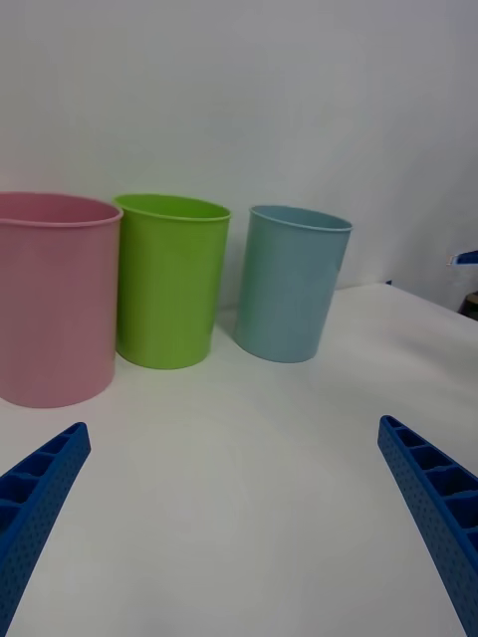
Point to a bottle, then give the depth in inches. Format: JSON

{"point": null, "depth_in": null}

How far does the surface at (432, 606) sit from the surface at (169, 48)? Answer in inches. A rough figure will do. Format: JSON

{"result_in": 26}

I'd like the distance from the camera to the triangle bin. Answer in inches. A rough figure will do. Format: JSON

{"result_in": null}

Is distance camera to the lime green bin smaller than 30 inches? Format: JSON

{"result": true}

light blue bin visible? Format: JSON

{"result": true}

